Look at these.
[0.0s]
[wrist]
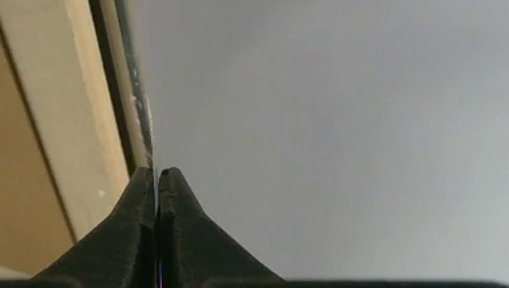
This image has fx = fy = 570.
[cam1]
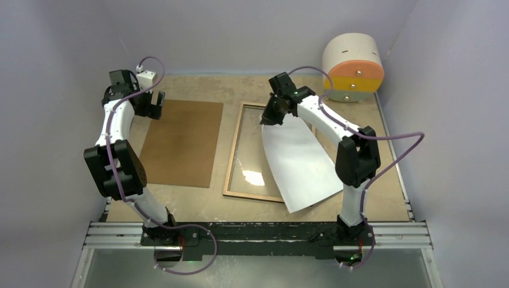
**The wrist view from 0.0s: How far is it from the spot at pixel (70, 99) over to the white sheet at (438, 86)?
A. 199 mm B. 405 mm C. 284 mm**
A

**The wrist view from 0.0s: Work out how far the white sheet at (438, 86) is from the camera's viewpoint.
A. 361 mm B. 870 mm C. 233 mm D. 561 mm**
C

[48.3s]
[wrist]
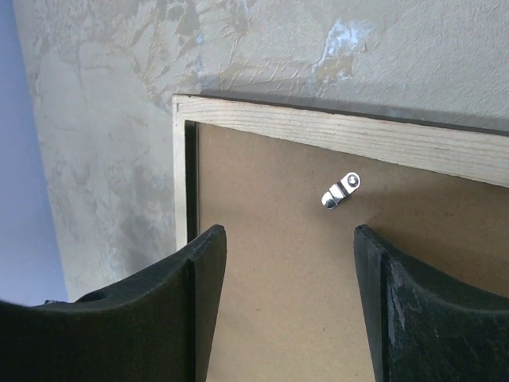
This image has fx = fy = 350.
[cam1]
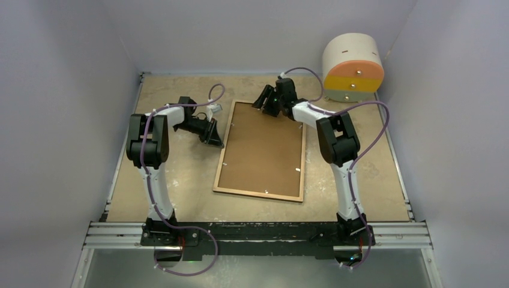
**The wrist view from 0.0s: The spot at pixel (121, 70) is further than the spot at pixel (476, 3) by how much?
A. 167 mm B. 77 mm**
B

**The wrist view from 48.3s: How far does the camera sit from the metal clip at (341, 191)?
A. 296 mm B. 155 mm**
B

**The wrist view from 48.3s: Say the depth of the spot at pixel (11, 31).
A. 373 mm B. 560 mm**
B

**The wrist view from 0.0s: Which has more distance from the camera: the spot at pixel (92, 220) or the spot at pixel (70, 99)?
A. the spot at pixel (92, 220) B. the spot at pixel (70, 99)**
A

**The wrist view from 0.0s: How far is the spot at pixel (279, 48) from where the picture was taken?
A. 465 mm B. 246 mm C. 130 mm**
B

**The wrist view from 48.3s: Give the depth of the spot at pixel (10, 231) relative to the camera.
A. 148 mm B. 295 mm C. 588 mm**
C

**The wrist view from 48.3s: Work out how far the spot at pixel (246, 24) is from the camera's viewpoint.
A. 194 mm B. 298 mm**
A

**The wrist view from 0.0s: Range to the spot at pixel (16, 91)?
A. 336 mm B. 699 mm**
A

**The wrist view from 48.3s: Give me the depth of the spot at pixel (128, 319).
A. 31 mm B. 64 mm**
B

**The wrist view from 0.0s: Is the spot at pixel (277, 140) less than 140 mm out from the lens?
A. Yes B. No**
B

